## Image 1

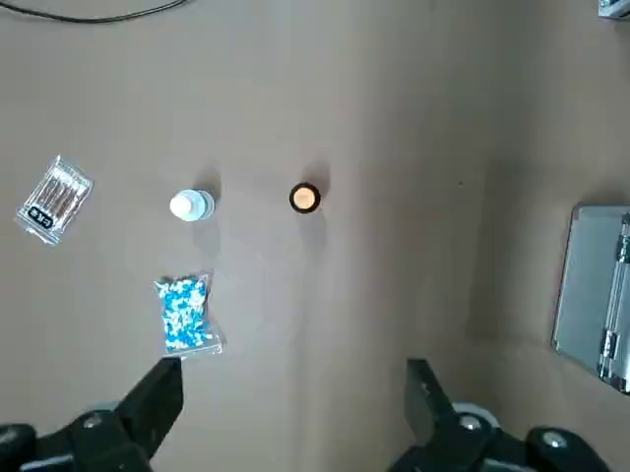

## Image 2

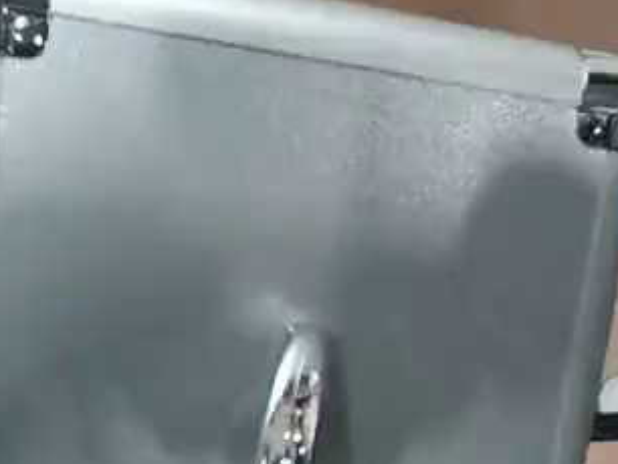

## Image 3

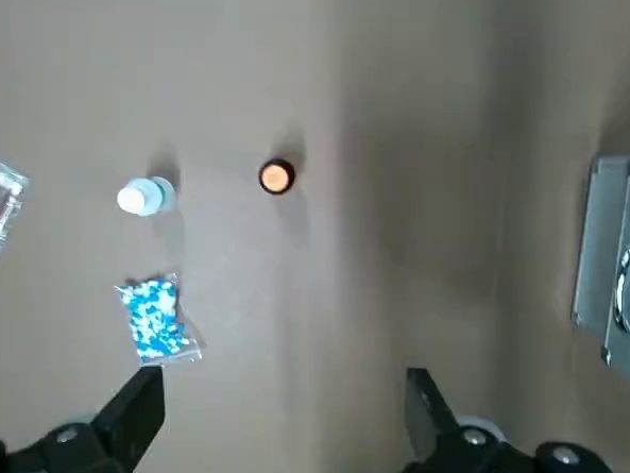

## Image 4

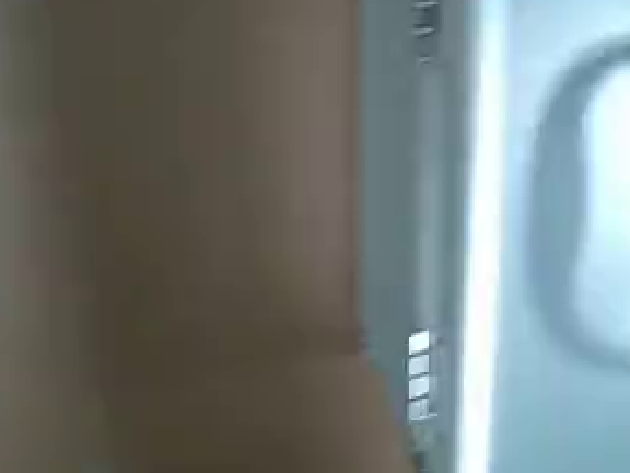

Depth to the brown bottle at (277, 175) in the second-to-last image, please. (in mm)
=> 479 mm
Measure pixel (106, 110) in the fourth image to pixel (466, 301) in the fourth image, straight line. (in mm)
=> 191 mm
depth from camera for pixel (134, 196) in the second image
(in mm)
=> 156 mm
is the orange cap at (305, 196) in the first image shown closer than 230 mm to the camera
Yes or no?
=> No
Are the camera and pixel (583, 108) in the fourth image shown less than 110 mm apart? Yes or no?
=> No
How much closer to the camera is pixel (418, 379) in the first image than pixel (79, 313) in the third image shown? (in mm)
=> 472 mm
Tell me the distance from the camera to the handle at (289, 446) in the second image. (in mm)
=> 135 mm
